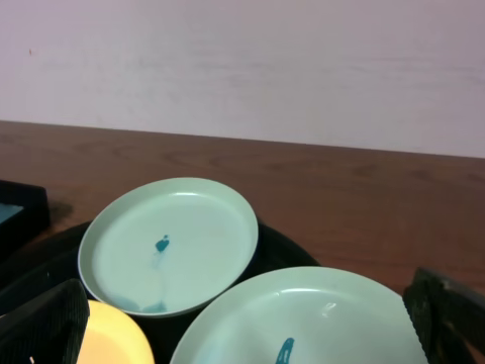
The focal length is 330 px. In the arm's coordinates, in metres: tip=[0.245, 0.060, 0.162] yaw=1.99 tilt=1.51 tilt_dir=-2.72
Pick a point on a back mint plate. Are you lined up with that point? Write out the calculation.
Back mint plate: at (169, 246)
Going straight down, the gripper lands: below the picture
Error right in the picture: about -0.083 m
Error up in the picture: about 0.212 m
Picture right, in the arm's axes = (cos(yaw), sin(yaw)) = (cos(1.99), sin(1.99)) = (-0.407, 0.913)
Picture up, in the arm's axes = (-sin(yaw), cos(yaw)) = (-0.913, -0.407)
Move = error right * picture right + error up * picture up = -0.083 * (-0.407, 0.913) + 0.212 * (-0.913, -0.407) = (-0.160, -0.162) m
New position = tip + move = (0.245, 0.060) + (-0.160, -0.162) = (0.085, -0.102) m
Length of the move = sqrt((-0.160)^2 + (-0.162)^2) = 0.228 m
Lined up (within 0.02 m)? 0.228 >= 0.02, so no
